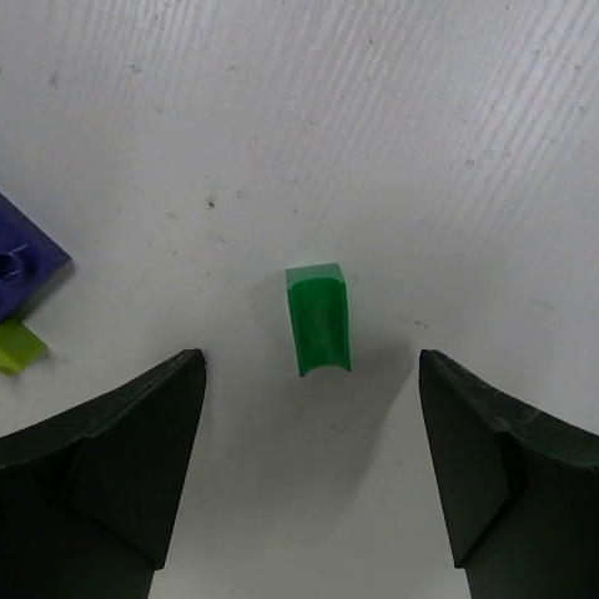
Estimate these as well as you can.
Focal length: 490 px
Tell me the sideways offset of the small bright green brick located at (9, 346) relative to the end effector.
left 82 mm

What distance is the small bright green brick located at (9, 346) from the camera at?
133 mm

